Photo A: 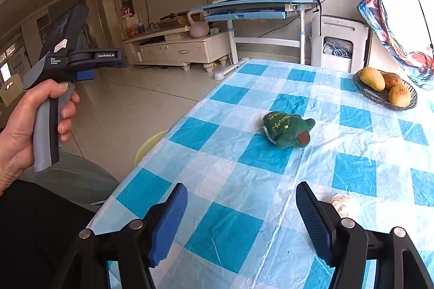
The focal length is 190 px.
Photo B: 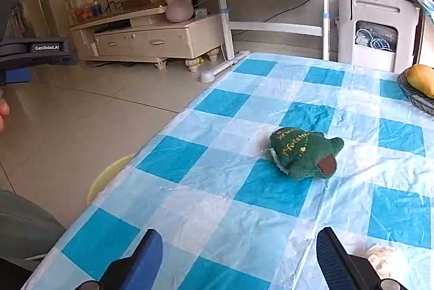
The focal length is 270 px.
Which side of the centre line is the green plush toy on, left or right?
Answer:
right
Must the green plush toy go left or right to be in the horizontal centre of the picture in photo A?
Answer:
left
